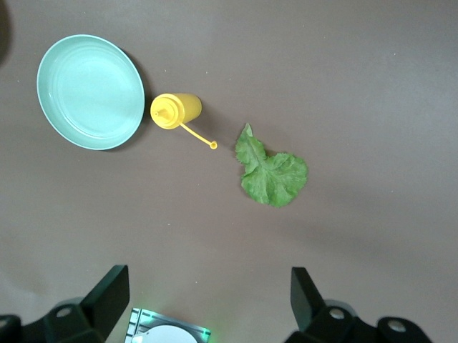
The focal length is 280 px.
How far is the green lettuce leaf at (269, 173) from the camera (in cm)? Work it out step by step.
Actual size ≈ 14.3 cm
Edges: (235, 151), (298, 192)
Apparent size = √((298 − 235)² + (192 − 151)²) = 75 px
Depth = focal length × actual size ÷ apparent size = 280 × 14.3 ÷ 75 = 53.4 cm
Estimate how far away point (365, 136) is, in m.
0.499
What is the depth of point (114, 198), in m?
0.575
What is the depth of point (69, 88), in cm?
51.0
